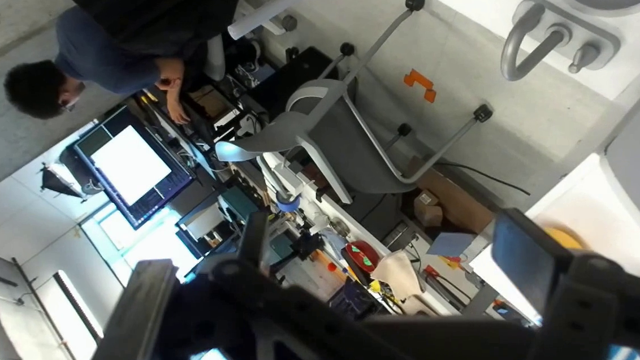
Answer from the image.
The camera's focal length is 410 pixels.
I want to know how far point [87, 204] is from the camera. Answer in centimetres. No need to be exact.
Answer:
513 cm.
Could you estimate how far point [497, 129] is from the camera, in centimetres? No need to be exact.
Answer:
169 cm.
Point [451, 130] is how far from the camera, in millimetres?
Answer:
1911 mm.
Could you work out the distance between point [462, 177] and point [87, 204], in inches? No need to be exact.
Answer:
187 in.
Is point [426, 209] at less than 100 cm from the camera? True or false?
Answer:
False.
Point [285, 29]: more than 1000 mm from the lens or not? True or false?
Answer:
True.
